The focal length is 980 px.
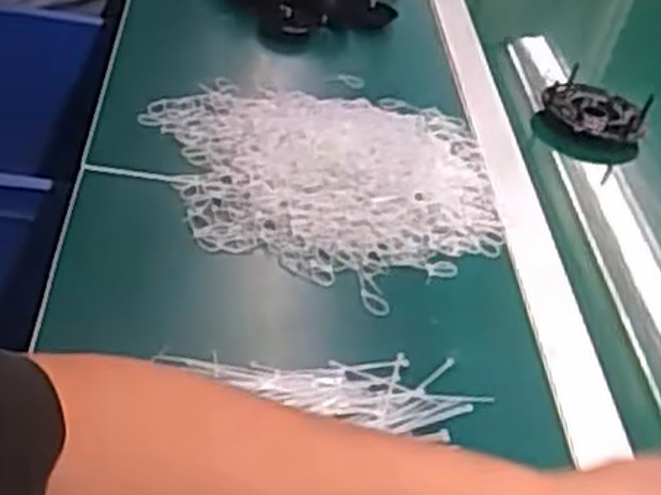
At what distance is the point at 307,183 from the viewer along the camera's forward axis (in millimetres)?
800

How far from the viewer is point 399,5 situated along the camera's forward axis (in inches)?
44.72

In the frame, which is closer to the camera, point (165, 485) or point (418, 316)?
point (165, 485)

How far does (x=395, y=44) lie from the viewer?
109.9 cm

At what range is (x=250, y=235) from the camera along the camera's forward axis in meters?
0.750

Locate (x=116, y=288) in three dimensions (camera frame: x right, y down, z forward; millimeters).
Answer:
(-156, 30, 698)

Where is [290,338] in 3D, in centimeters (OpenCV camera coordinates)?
(-2.9, 6.3, 68.8)

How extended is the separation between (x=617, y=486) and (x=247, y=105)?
0.544 meters

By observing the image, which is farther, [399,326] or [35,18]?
[35,18]

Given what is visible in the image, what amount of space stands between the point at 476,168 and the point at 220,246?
0.855 ft

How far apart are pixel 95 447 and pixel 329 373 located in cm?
27.4

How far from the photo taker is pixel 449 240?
79.5 cm

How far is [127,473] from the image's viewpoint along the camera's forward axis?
397 mm

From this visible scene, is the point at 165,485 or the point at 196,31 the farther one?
the point at 196,31

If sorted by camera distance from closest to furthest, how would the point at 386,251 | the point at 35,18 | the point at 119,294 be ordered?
the point at 119,294 < the point at 386,251 < the point at 35,18

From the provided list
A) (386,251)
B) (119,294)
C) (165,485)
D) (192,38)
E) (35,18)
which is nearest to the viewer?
(165,485)

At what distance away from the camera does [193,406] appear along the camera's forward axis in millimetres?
411

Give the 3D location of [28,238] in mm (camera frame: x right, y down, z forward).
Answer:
(-332, -9, 1044)

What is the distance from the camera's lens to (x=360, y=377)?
65.4 centimetres

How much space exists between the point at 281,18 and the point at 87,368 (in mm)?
698

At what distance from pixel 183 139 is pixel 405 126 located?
0.680ft

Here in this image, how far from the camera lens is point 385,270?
0.752 m

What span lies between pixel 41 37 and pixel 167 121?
58.4cm
